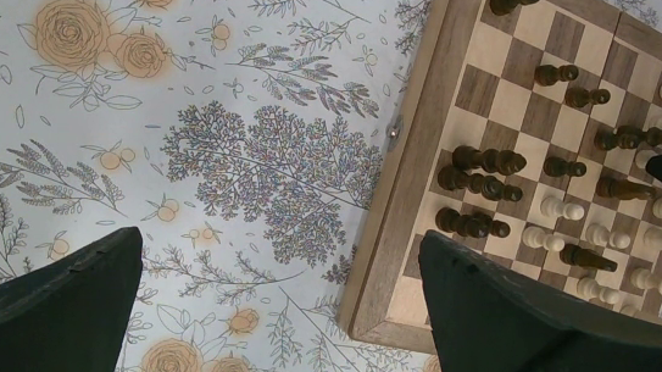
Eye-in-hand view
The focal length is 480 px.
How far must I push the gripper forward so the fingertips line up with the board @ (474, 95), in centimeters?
18 centimeters more.

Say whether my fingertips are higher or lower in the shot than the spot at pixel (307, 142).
In the shot, the fingertips appear lower than the spot at pixel (307, 142).

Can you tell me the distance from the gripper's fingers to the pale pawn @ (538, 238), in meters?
I estimate 0.29 meters.

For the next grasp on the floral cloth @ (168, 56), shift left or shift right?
Left for the floral cloth @ (168, 56).

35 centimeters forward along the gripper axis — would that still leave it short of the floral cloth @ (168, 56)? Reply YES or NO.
NO

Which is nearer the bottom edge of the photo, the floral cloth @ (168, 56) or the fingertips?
The fingertips are nearer the bottom of the photo than the floral cloth @ (168, 56).

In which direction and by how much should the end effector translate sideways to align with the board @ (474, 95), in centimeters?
13 centimeters to the right, more or less.

